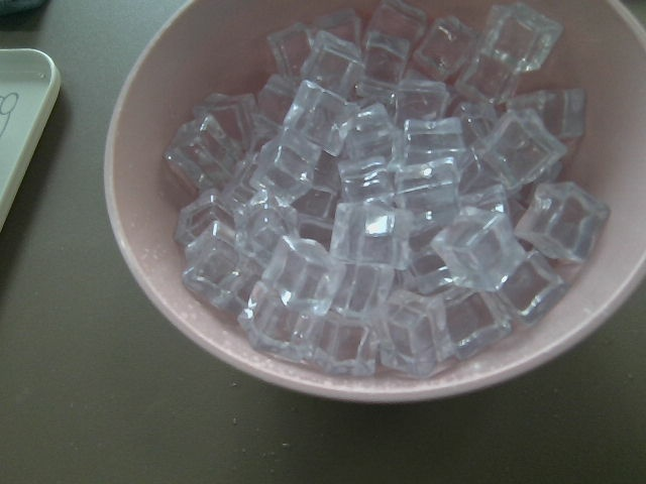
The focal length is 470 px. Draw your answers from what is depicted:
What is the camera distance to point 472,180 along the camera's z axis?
7.77 inches

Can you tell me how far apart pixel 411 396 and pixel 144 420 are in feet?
0.523

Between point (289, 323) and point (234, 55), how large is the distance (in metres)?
0.131

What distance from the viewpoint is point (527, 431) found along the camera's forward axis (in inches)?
8.32

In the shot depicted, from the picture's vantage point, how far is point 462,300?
0.584 feet

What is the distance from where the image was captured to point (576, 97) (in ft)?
0.667

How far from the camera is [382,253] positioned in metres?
0.184

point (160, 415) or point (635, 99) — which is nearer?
point (635, 99)

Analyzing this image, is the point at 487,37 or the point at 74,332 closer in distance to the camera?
the point at 487,37

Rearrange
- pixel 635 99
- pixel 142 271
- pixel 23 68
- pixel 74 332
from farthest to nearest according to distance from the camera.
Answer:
pixel 23 68 > pixel 74 332 > pixel 635 99 > pixel 142 271

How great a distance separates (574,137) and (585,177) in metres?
0.020

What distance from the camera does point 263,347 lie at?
0.573 ft

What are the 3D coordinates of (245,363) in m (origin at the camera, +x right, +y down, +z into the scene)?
(-0.023, 0.035, 0.140)

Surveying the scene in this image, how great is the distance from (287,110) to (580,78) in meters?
0.129

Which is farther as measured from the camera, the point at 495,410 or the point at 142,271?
the point at 495,410

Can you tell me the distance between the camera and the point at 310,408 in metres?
0.227

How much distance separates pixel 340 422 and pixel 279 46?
184 mm

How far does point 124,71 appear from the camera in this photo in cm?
32.8

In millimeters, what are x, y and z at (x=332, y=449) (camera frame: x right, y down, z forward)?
(4, 95, 219)

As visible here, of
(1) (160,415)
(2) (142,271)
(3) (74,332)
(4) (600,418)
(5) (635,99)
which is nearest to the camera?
(2) (142,271)

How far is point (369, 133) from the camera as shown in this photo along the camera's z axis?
0.669 feet

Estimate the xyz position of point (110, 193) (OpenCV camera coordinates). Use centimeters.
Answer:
(-7.7, -1.9, 17.0)

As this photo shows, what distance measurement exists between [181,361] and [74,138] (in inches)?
6.80
